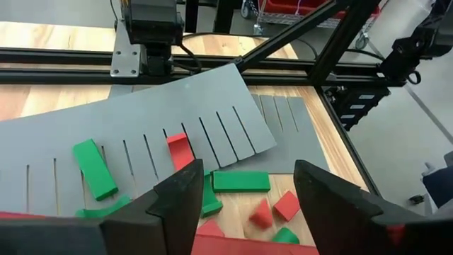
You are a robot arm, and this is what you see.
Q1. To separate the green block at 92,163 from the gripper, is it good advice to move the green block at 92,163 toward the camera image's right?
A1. no

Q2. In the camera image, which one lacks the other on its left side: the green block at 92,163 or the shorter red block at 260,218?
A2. the green block

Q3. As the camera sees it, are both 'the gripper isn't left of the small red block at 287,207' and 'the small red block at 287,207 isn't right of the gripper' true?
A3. no

